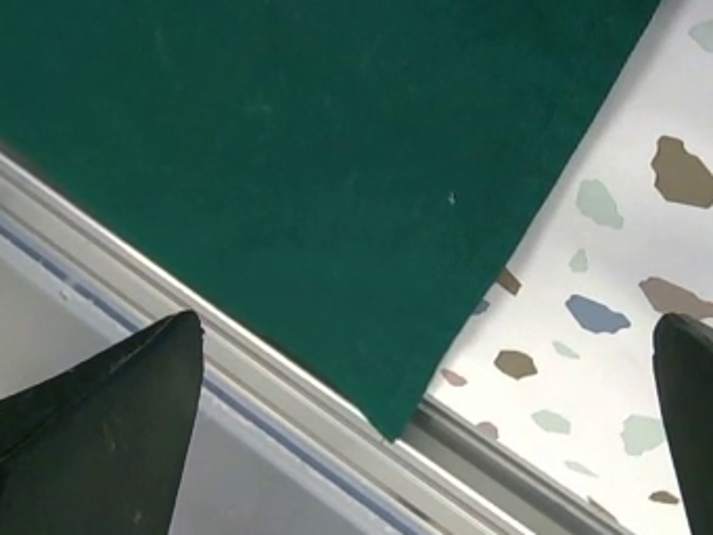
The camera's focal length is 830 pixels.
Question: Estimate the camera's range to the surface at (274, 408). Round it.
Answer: 39 cm, roughly.

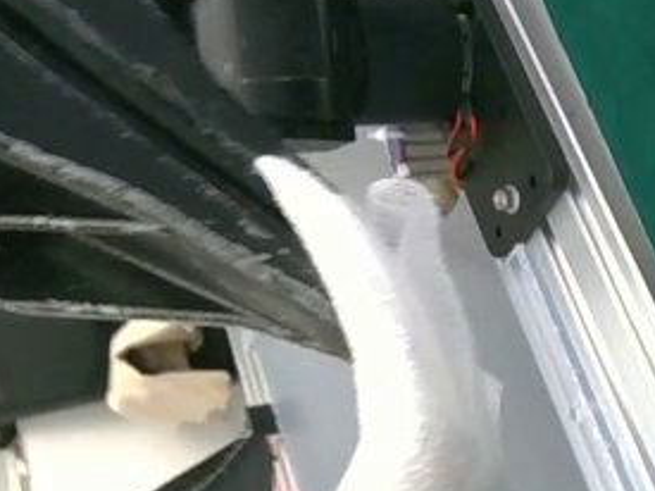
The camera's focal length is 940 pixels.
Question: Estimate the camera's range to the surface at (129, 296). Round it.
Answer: 16 cm, roughly.

